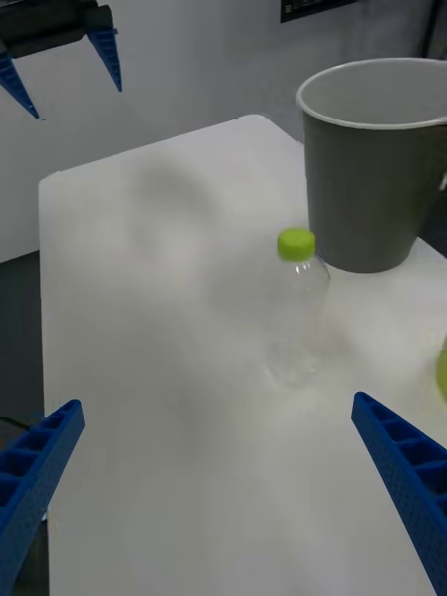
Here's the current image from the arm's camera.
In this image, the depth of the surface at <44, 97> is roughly 1509 mm.
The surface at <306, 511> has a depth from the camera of 350 mm.
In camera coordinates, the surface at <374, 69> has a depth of 494 mm.
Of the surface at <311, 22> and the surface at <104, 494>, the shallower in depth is the surface at <104, 494>.
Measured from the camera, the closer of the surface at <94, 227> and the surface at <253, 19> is the surface at <94, 227>.
